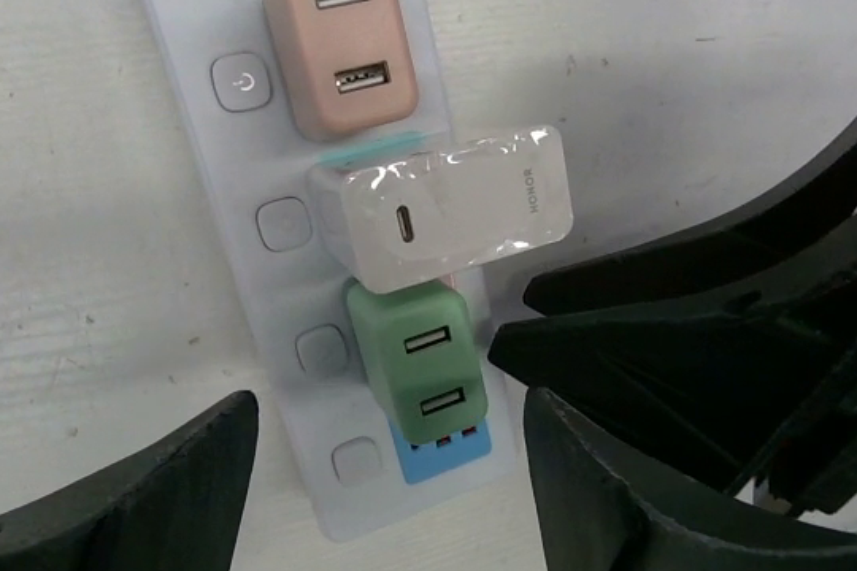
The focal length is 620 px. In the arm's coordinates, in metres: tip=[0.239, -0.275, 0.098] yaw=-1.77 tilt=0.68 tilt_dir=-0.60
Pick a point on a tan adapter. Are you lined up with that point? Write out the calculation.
Tan adapter: pixel (340, 40)
Where the gripper would land if lowered straight down: (374, 374)
Offset right in the image: about -0.008 m
Offset up in the image: about 0.083 m
Image right, in the arm's axes = (cos(yaw), sin(yaw)) = (cos(-1.77), sin(-1.77)) = (-0.198, -0.980)
Image up, in the arm's axes = (-sin(yaw), cos(yaw)) = (0.980, -0.198)
Move = offset right * image right + offset up * image up = -0.008 * (-0.198, -0.980) + 0.083 * (0.980, -0.198) = (0.083, -0.009) m
Goal = tip + move = (0.239, -0.275) + (0.083, -0.009) = (0.322, -0.284) m
Length of the move = sqrt(0.083^2 + (-0.009)^2) = 0.083 m
Lined up (within 0.02 m)? 0.083 >= 0.02, so no
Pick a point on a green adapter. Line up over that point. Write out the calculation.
Green adapter: pixel (419, 364)
Where the gripper would land if lowered straight down: (374, 374)
Offset right in the image: about 0.012 m
Offset up in the image: about 0.003 m
Image right, in the arm's axes = (cos(yaw), sin(yaw)) = (cos(-1.77), sin(-1.77)) = (-0.198, -0.980)
Image up, in the arm's axes = (-sin(yaw), cos(yaw)) = (0.980, -0.198)
Move = offset right * image right + offset up * image up = 0.012 * (-0.198, -0.980) + 0.003 * (0.980, -0.198) = (0.001, -0.012) m
Goal = tip + move = (0.239, -0.275) + (0.001, -0.012) = (0.240, -0.287) m
Length of the move = sqrt(0.001^2 + (-0.012)^2) = 0.012 m
Lined up already (within 0.02 m)? 0.012 < 0.02, so yes
